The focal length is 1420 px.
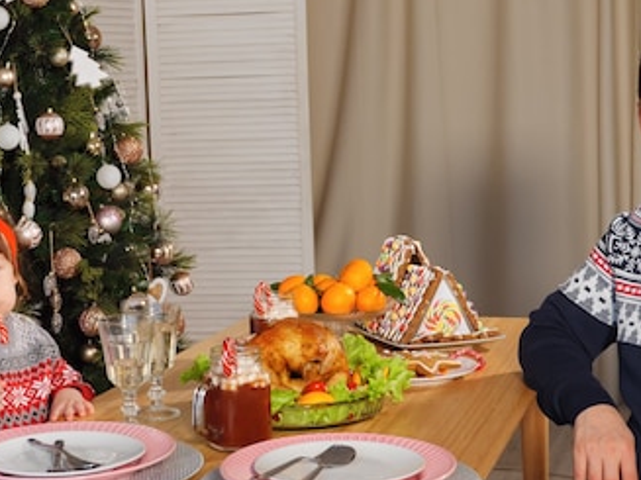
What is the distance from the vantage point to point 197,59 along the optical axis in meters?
4.78

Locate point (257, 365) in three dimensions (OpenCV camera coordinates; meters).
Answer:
(-0.08, 0.15, 1.73)

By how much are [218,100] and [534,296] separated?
1312 millimetres

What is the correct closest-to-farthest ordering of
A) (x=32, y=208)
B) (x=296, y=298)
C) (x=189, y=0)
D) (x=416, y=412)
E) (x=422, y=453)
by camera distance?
(x=422, y=453)
(x=416, y=412)
(x=296, y=298)
(x=32, y=208)
(x=189, y=0)

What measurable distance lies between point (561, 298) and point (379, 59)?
3170 mm

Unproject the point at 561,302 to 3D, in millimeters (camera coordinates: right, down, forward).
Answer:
(347, 90, 2050)

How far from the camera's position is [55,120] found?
3.38 metres

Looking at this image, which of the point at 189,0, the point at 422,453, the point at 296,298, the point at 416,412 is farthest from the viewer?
the point at 189,0

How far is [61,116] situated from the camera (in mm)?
3425

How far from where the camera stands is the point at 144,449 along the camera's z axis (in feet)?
5.38

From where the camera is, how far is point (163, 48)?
4784mm

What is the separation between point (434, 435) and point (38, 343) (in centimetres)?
60

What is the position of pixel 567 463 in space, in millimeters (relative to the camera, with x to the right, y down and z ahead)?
(751, 680, 4326)

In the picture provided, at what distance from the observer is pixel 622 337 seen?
1.94 metres

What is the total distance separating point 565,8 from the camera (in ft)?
16.1

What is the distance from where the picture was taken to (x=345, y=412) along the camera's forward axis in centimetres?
183

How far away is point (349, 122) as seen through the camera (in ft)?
17.0

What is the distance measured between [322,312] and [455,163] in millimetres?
2643

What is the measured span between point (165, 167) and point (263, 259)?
1.51 ft

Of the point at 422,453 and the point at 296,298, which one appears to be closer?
the point at 422,453

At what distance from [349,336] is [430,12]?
3159 millimetres

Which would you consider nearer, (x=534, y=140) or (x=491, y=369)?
(x=491, y=369)
